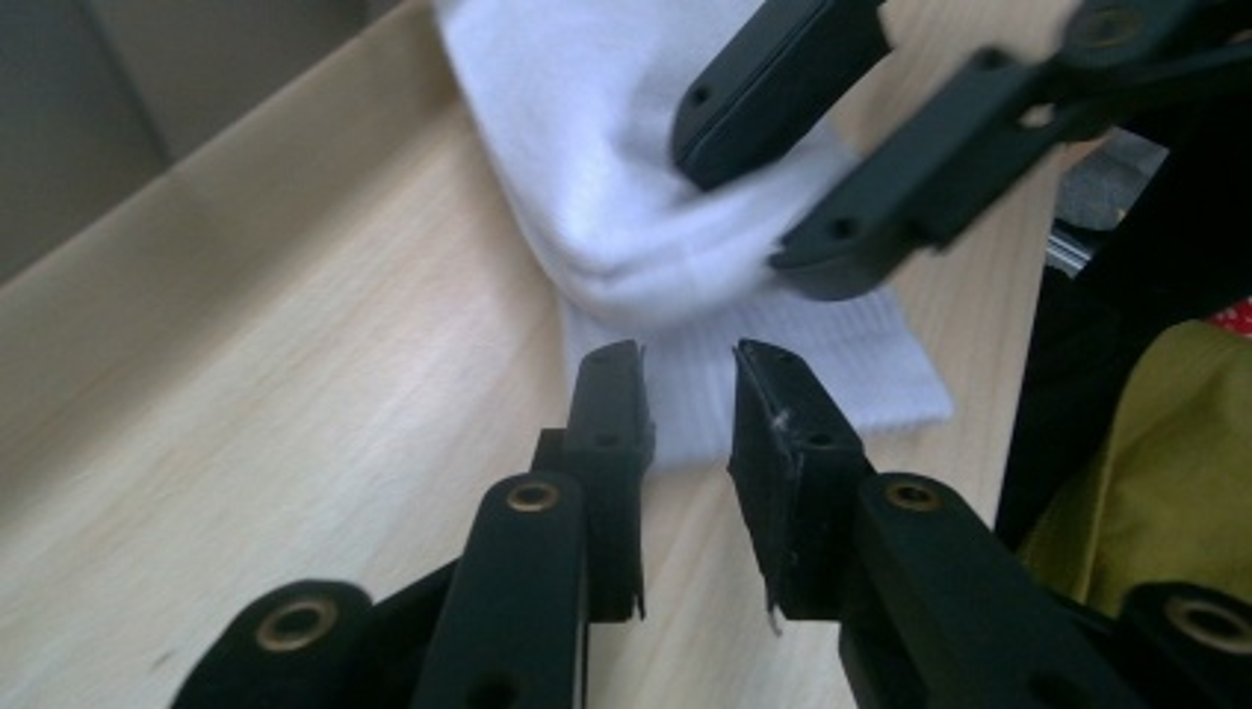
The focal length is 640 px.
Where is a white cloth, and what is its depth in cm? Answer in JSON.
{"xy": [577, 69], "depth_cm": 12.1}
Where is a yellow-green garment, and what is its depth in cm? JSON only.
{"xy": [1144, 524], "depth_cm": 19.0}
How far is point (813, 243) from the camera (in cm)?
8.8
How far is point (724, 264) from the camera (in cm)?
10.1
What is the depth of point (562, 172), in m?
0.113
